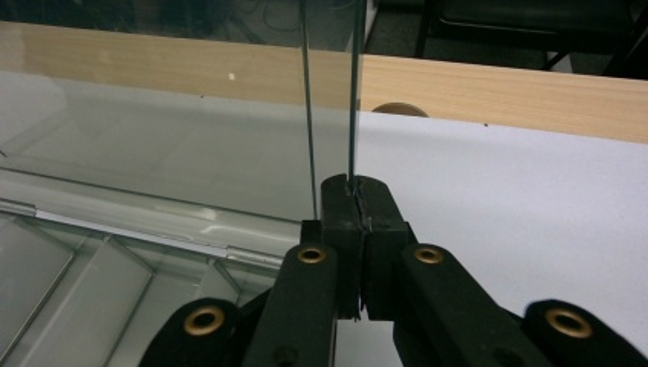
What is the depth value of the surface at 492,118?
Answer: 25.4 centimeters
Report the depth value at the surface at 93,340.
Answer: 13.9 centimeters
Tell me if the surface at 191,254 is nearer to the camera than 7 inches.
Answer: Yes
